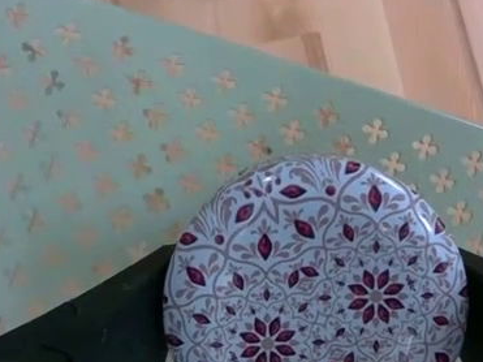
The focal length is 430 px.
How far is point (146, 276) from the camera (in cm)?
8.5
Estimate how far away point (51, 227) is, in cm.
12.3
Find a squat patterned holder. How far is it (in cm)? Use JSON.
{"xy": [317, 293], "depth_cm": 8.2}
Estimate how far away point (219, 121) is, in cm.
12.7
